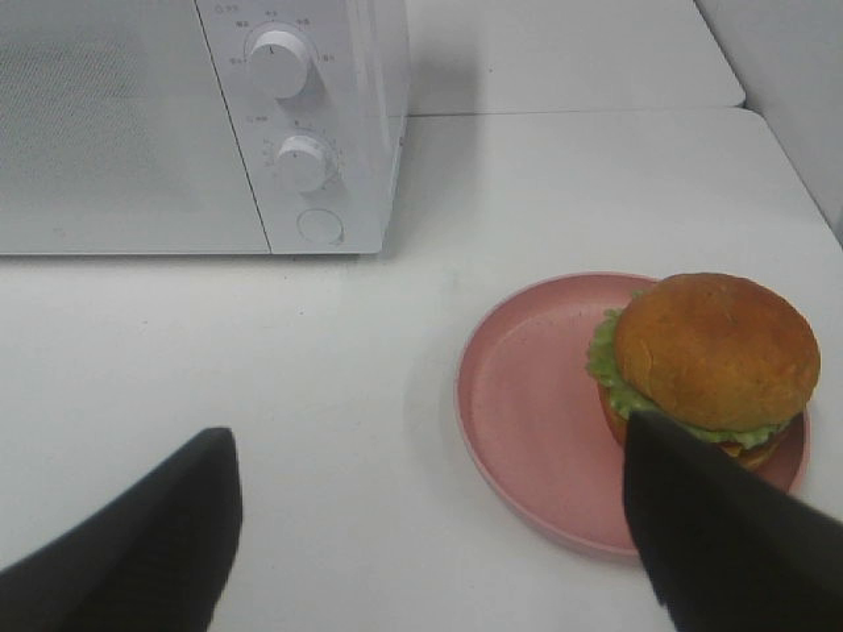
<question>Is the burger closer to the image's left edge than to its right edge?</question>
<answer>no</answer>
<question>If a wipe transition reveals the image starting from the right edge, is the gripper revealed before or after the burger?</question>
<answer>after</answer>
